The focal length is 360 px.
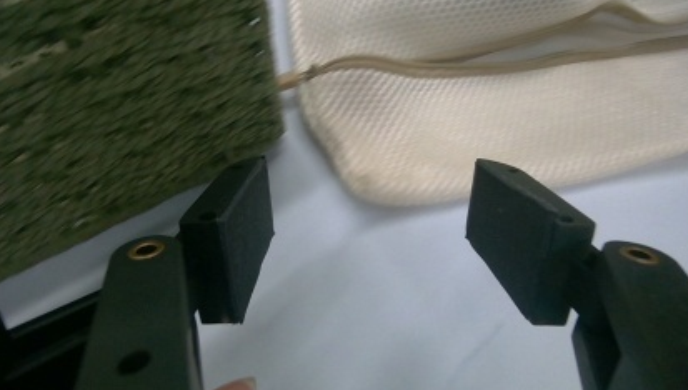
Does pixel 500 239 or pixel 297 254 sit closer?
pixel 500 239

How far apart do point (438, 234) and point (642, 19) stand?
0.635ft

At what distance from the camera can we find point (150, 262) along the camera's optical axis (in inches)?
2.79

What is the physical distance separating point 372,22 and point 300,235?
0.116 m

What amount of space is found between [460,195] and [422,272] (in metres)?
0.040

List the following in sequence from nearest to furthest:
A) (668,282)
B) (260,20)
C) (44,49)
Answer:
(668,282), (44,49), (260,20)

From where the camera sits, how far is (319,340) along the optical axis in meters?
0.129

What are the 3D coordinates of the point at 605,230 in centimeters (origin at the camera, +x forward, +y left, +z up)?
(16.5, -12.1, -1.7)

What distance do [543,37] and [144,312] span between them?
0.234 m

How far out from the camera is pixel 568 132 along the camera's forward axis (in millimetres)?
185

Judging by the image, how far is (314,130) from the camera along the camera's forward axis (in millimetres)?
169

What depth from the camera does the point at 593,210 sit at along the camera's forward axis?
169 mm

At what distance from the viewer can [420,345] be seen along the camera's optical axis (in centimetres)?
13.2

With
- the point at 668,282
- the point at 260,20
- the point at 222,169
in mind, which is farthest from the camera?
the point at 222,169

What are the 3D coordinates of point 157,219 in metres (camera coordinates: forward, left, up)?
(0.148, 0.076, -0.010)

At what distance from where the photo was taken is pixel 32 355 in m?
0.064

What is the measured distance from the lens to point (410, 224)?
0.511 feet

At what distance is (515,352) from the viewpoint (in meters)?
0.134

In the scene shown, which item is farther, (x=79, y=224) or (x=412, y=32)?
(x=412, y=32)

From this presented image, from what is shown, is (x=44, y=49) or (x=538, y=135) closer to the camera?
(x=44, y=49)

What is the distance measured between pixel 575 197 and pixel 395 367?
0.118 meters

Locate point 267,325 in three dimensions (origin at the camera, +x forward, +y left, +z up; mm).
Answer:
(130, 27, -47)

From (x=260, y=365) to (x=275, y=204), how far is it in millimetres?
63
